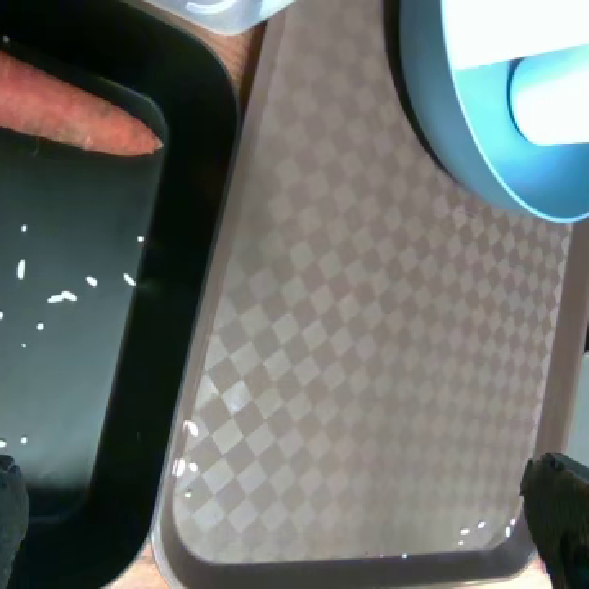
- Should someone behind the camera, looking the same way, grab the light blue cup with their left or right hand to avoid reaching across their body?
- Right
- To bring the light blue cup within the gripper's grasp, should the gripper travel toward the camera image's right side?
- Yes
